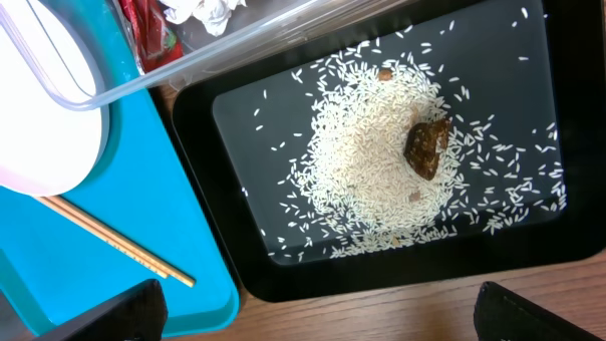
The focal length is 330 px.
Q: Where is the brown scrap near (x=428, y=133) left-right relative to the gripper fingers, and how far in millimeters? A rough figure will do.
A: right 73 millimetres
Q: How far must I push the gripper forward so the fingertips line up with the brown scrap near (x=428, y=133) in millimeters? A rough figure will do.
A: about 138 millimetres
